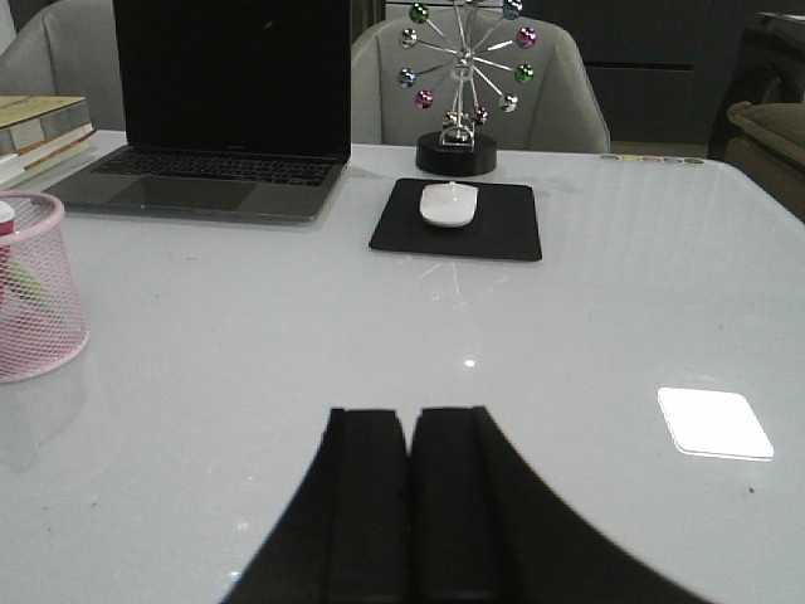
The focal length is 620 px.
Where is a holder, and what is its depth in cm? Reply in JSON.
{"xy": [37, 287], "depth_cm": 39.0}
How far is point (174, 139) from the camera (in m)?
0.82
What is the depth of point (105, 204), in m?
0.65
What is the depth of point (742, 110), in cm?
156.0
